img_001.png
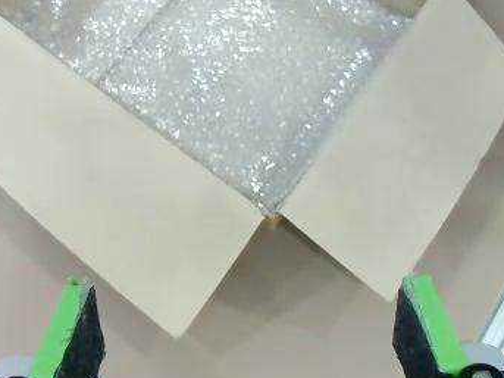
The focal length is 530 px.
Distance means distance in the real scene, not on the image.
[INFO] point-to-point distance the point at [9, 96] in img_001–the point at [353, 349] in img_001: 14.8 inches
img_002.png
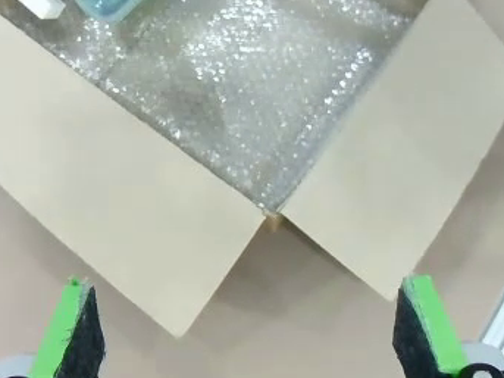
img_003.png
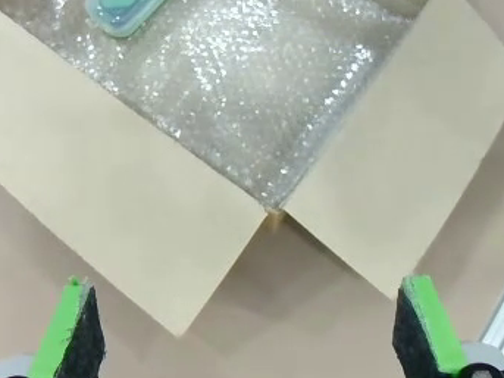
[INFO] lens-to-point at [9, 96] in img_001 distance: 16.9 inches
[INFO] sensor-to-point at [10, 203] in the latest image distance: 19.3 inches
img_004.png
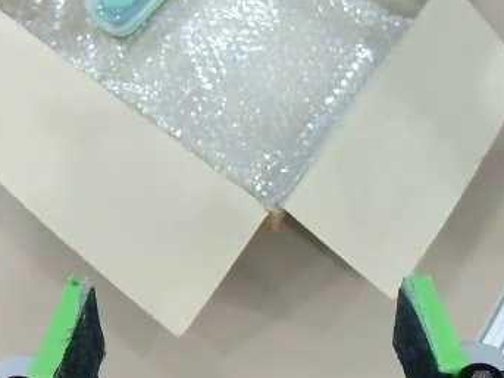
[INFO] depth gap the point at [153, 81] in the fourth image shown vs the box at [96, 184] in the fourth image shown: 3.3 inches
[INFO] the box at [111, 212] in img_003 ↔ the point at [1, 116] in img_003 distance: 5.5 inches
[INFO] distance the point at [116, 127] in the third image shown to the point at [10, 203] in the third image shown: 6.8 inches
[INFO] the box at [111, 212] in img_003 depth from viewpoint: 16.2 inches
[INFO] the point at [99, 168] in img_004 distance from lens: 16.2 inches
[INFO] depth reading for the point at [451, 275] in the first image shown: 18.2 inches
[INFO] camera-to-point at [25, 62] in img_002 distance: 16.6 inches
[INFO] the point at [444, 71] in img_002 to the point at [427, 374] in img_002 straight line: 13.6 inches
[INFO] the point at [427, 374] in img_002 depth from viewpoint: 4.4 inches
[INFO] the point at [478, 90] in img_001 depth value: 16.6 inches
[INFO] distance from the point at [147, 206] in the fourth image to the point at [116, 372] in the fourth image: 6.7 inches
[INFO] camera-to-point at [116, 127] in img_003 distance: 15.8 inches
